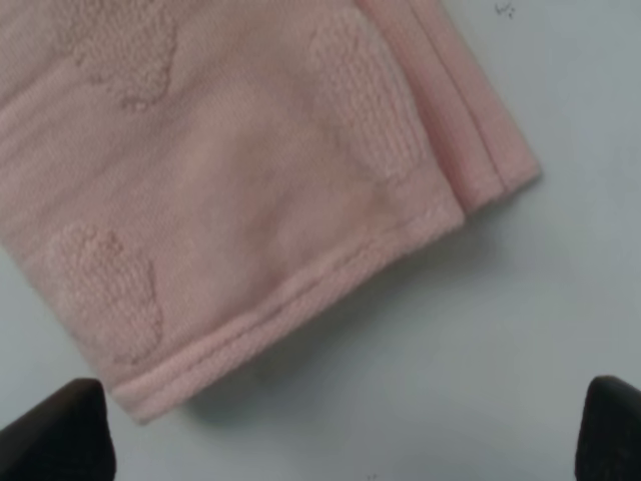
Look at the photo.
I need to know: is the pink towel located at [231, 179] over 210 millimeters from the camera? Nope
How far off is pixel [559, 216] from whoever took this picture? [mm] Roughly is fine. Number only. 162
What's the camera depth reading for pixel [50, 273]? [mm] Roughly is fine. Number only. 159
Give me the range from the camera to pixel [495, 438]. [mm] Roughly is fine. Number only. 178
